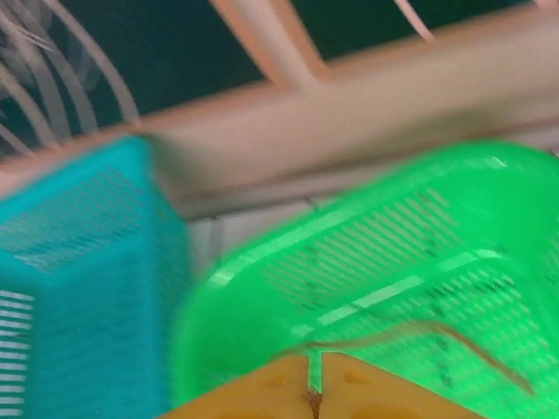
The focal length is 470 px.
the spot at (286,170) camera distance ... 18.1 in.
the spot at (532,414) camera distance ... 11.1 in.
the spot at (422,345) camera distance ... 12.9 in.
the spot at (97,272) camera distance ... 19.8 in.
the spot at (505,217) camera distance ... 11.8 in.
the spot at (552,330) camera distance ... 11.6 in.
